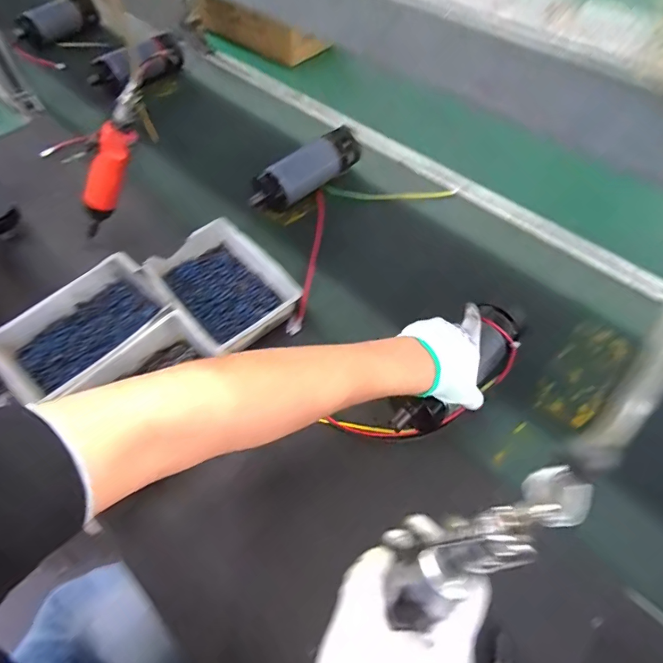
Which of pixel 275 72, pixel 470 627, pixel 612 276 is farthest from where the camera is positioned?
pixel 275 72

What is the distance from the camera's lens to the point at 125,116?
0.54 meters

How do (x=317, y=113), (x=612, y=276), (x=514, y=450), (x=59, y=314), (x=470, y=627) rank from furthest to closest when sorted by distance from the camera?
(x=317, y=113), (x=612, y=276), (x=59, y=314), (x=514, y=450), (x=470, y=627)

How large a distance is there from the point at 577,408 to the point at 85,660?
0.66m

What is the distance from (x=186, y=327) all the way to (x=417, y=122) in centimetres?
101.3

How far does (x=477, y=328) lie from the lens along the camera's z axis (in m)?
0.50

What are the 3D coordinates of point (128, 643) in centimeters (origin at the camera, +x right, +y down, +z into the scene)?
(-23.8, 36.6, 49.1)

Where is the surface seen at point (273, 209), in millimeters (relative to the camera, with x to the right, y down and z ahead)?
(-104, -218, 746)

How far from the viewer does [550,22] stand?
0.19 m

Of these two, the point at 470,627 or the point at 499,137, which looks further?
the point at 499,137

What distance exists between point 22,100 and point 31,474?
996mm

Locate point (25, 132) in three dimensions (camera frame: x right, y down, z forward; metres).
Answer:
(-0.670, -0.436, 0.915)

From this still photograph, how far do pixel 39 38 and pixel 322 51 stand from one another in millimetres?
776

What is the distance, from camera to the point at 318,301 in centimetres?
63.9

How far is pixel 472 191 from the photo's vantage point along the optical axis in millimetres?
791

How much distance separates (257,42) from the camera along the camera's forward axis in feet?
3.47

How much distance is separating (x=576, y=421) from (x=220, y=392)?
17.93 inches

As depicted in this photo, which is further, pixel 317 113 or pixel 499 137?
pixel 499 137

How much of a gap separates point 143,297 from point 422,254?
1.425 ft

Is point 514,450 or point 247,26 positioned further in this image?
point 247,26

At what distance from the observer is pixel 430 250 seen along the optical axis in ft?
2.26

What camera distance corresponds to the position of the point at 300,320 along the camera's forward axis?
23.87 inches

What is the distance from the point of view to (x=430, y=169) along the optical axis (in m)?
0.84
